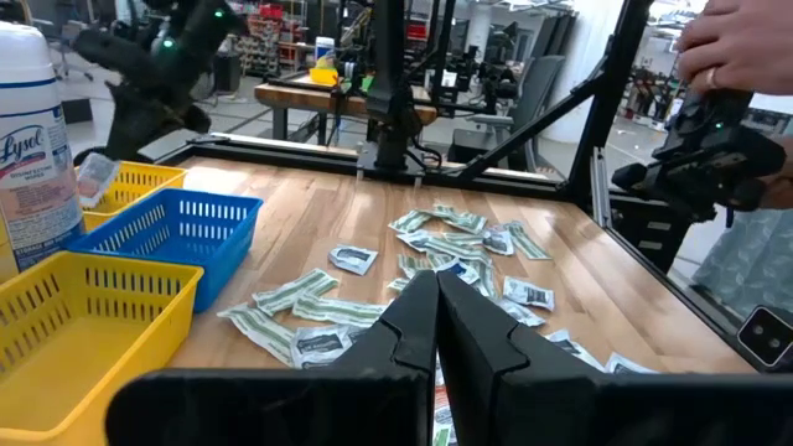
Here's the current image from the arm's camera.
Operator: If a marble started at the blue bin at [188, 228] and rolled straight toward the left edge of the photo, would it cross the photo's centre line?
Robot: no
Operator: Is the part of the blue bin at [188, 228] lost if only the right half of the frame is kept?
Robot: yes
